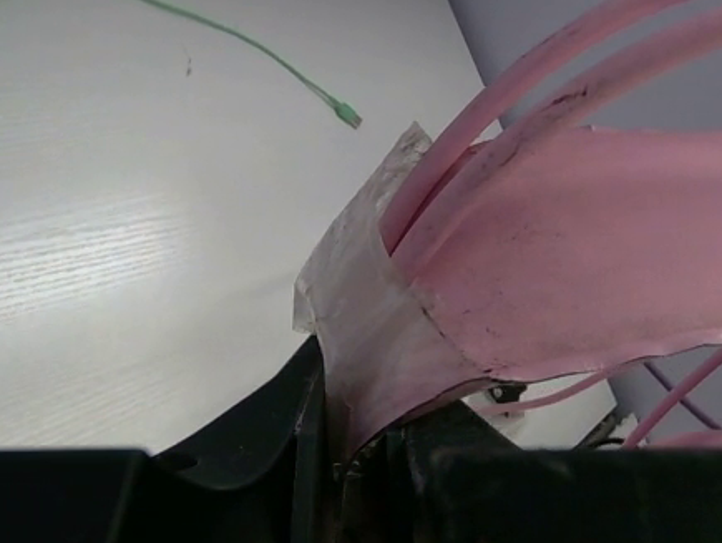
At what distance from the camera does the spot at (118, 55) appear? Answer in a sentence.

It's roughly 20.8 inches from the lens.

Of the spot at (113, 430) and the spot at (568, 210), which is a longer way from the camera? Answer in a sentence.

It's the spot at (113, 430).

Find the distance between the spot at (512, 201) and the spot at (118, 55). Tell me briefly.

About 20.1 inches apart.

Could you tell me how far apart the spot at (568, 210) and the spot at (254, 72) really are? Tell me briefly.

Around 22.4 inches, point to point.

